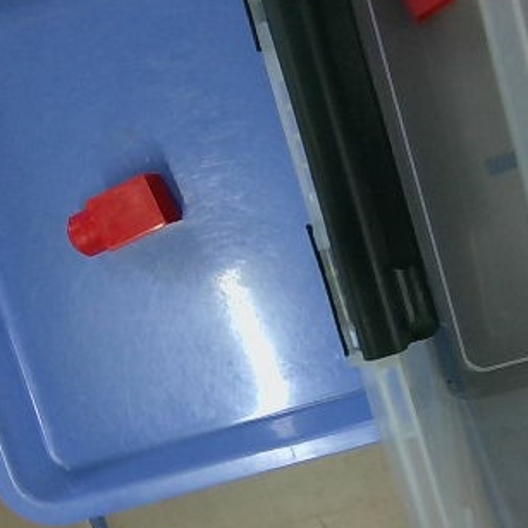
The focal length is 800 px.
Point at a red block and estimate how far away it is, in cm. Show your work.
Position in the image: (138, 207)
Endpoints: (69, 238), (169, 192)
Size in pixels = sqrt((169 - 69)^2 + (238 - 192)^2) = 110 px
True size: about 6.2 cm
Depth = focal length * true size / size in pixels = 800 * 6.2 / 110 = 45.1 cm
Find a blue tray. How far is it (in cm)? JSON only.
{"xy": [61, 52], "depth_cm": 46.4}
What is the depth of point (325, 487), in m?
0.492
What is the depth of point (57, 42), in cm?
46.3
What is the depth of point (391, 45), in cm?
45.5
